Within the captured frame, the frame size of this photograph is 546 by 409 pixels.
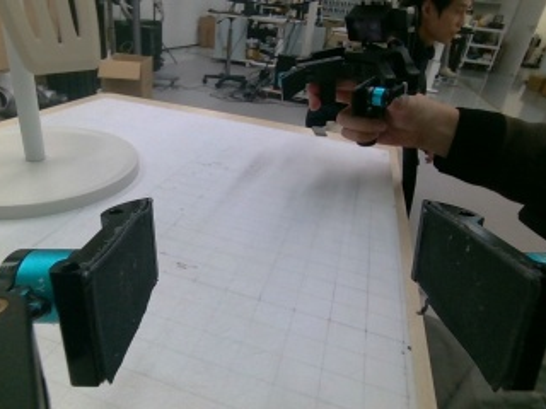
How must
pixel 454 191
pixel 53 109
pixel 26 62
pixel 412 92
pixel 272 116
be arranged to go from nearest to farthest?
pixel 26 62
pixel 412 92
pixel 53 109
pixel 454 191
pixel 272 116

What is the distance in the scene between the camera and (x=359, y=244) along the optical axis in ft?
1.098

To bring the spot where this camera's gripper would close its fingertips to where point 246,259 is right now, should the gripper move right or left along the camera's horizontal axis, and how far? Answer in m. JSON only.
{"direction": "left", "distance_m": 0.023}

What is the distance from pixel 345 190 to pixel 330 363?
0.247 metres

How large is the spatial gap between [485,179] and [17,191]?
0.487 m

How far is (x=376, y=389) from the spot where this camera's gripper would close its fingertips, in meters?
0.143

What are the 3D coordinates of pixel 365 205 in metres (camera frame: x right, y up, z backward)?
(0.099, -0.001, -0.405)

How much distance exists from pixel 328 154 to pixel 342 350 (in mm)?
344

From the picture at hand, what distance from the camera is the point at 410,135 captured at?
0.436 metres

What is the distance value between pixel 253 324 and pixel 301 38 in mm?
3770

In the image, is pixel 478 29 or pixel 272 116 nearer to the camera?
pixel 272 116

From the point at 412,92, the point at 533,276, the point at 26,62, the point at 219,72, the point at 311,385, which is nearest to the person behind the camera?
the point at 533,276

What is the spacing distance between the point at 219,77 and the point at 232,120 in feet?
10.515

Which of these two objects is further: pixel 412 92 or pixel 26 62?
pixel 412 92

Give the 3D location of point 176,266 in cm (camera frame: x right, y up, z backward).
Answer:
(-7.2, -4.7, -27.3)

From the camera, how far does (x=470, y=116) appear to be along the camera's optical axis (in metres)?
0.434

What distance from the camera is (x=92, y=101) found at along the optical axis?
617 millimetres

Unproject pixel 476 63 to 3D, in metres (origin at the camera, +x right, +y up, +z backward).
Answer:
(2.756, 1.911, -5.177)

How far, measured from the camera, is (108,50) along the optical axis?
328.7cm

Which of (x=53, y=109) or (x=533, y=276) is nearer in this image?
(x=533, y=276)

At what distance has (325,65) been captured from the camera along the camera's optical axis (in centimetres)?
38.8

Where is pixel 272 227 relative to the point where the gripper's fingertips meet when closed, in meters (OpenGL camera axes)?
(-0.004, -0.014, -0.225)

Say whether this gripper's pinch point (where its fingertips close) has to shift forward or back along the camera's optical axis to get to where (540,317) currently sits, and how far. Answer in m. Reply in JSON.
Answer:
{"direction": "back", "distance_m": 0.049}

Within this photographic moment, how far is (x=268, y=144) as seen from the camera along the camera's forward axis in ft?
1.759

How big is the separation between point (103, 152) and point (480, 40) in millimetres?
5909

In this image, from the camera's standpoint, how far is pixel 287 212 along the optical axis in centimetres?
36.9

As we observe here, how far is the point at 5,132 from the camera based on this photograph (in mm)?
423
